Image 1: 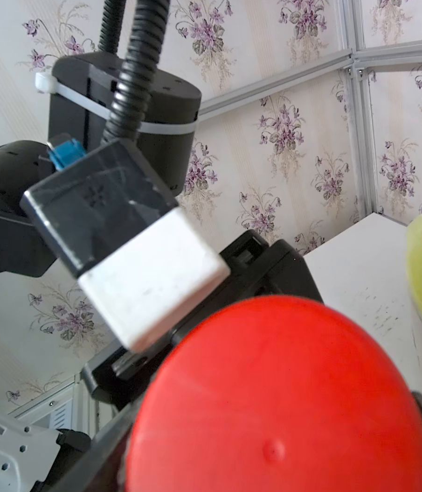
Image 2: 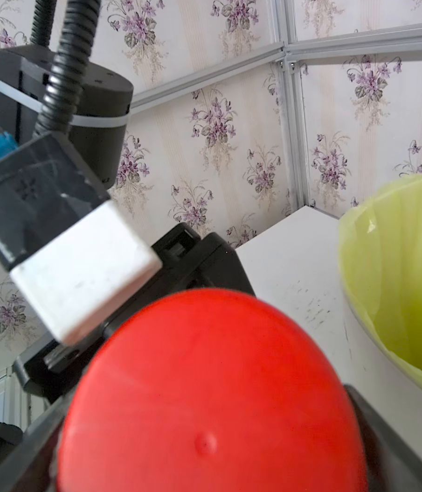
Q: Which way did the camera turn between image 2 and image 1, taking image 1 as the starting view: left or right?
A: Right
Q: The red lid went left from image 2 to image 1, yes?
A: No
